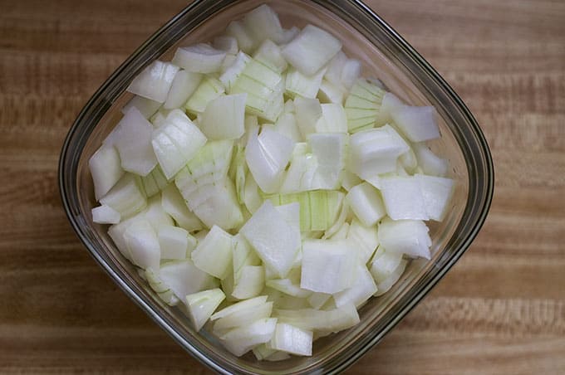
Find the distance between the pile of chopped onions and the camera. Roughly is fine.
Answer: 0.41 m
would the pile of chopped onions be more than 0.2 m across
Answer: No
